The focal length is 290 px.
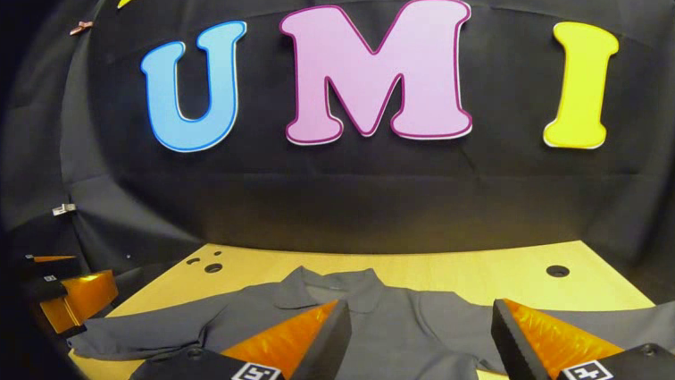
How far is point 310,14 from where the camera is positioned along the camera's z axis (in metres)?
0.470

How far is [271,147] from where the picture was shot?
0.615 m

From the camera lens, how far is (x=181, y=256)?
83.2cm

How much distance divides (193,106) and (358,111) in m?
0.397

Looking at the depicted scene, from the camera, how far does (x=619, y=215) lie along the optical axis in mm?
482

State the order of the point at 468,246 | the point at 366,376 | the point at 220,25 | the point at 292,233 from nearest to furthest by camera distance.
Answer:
the point at 366,376
the point at 220,25
the point at 468,246
the point at 292,233

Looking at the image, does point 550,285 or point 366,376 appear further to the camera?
point 550,285

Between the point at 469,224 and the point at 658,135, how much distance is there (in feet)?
1.977

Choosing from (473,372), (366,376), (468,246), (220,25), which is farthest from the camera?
(468,246)

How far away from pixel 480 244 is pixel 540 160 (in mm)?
277

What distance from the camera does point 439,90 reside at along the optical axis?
484mm

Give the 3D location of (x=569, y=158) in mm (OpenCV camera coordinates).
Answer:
(501, -78, 474)

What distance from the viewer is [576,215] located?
527 millimetres

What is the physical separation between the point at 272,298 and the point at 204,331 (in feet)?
0.608

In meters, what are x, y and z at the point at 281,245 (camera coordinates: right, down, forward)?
(-0.157, 0.168, 0.760)

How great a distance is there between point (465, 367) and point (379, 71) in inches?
22.76

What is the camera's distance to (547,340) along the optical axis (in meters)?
0.074

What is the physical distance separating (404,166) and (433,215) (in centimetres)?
15.0

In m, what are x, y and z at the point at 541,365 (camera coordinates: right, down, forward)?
(0.062, 0.070, 0.061)

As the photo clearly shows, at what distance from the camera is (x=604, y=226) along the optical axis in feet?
1.682

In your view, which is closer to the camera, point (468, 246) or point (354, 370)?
point (354, 370)

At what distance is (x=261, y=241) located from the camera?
77.1cm
